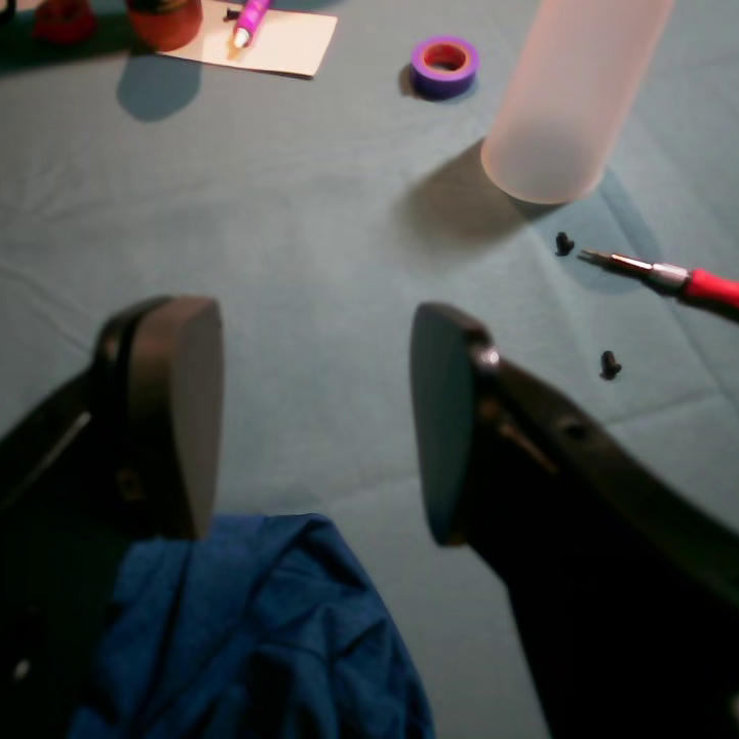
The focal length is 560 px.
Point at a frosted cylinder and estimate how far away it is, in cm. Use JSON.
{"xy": [591, 42], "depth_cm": 28.9}
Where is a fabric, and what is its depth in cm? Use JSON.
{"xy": [254, 650], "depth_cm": 23.0}
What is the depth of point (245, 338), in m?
0.34
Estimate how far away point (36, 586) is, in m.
0.07
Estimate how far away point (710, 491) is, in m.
0.28
